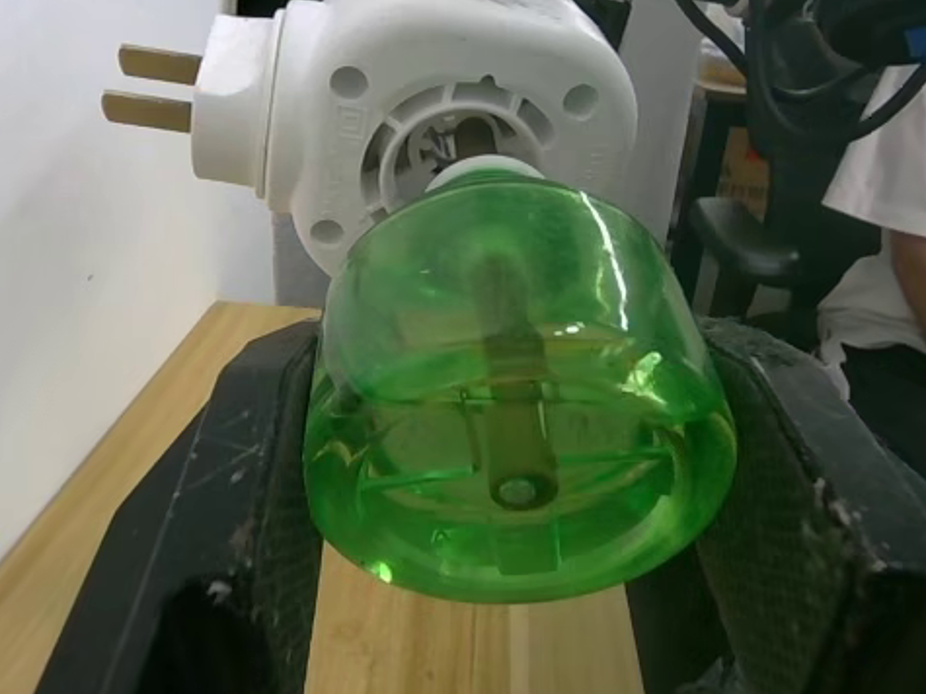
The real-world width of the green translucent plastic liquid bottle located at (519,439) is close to 4 cm.
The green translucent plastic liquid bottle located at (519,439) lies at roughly 7 cm from the camera.
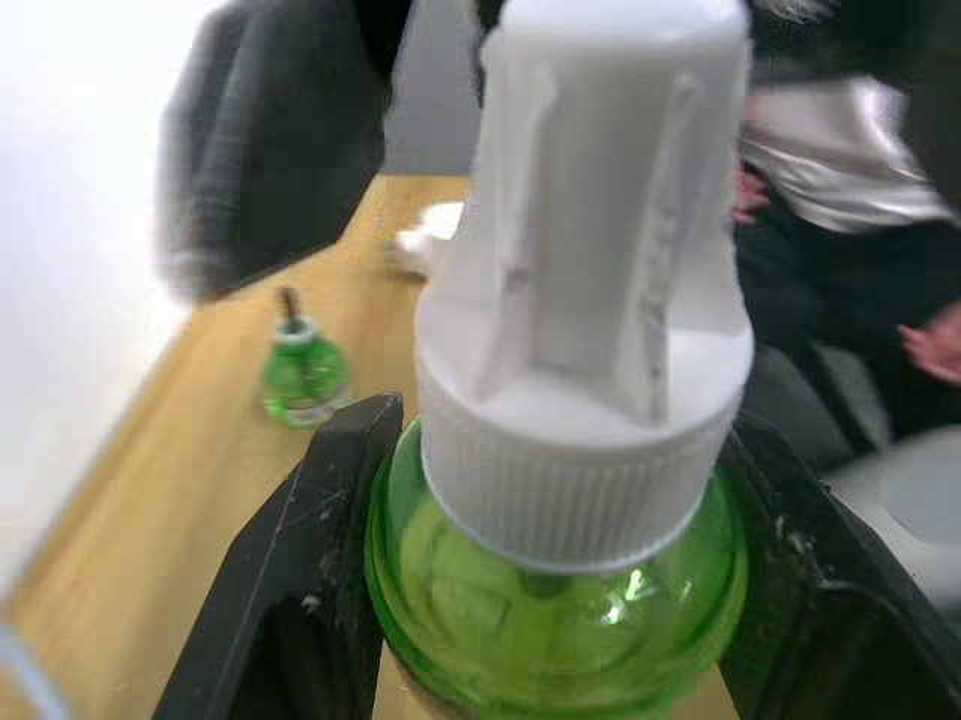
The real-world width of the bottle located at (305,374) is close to 4 cm.
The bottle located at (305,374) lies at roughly 31 cm from the camera.
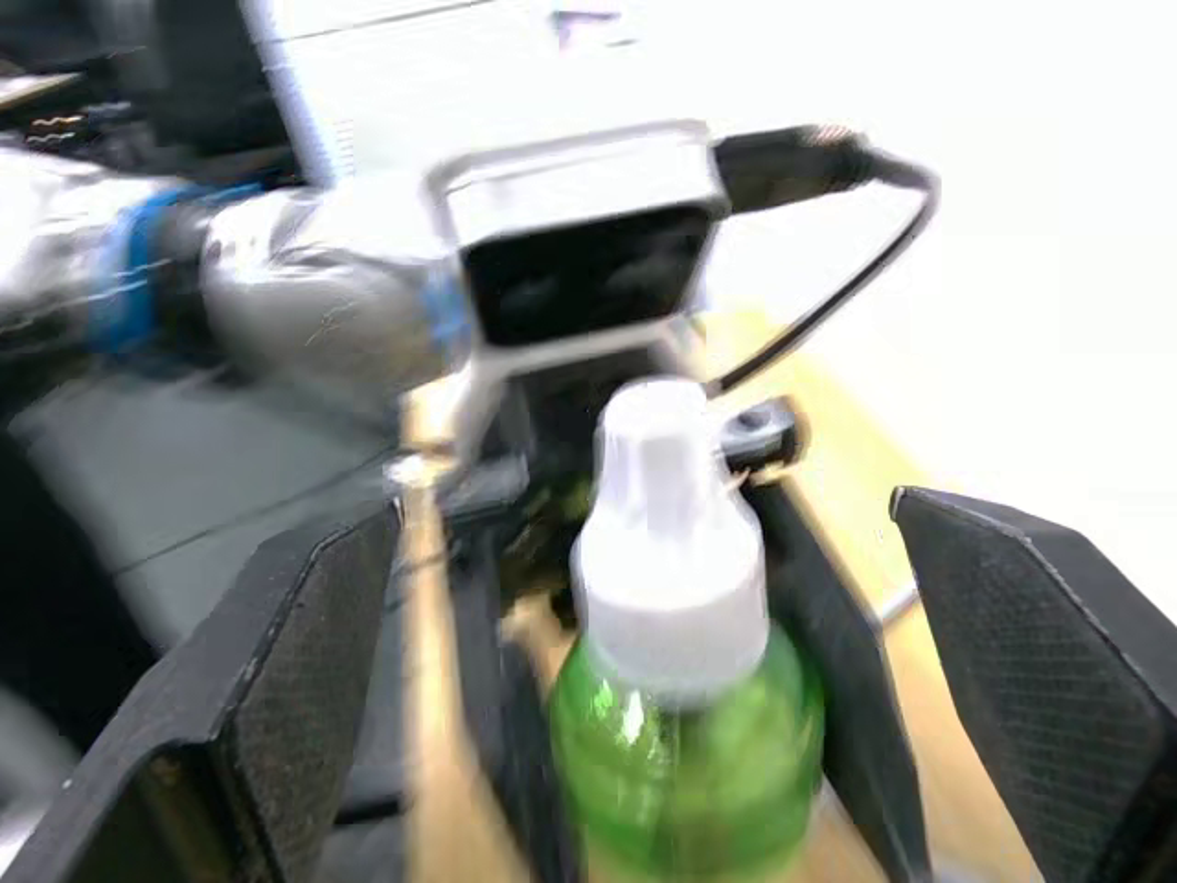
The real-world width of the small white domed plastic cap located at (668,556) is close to 3 cm.
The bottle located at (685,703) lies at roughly 10 cm from the camera.
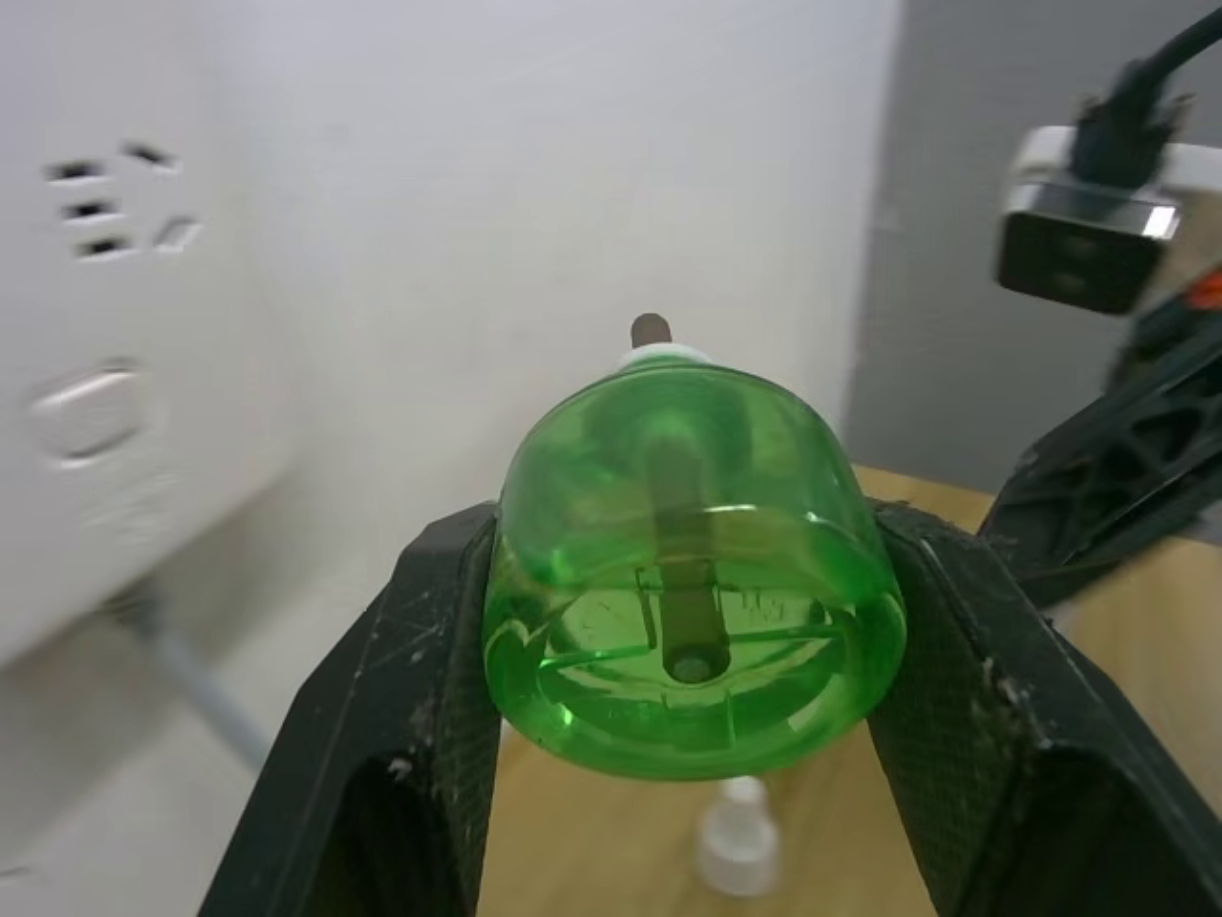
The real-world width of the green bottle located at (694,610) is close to 4 cm.
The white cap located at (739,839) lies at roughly 27 cm from the camera.
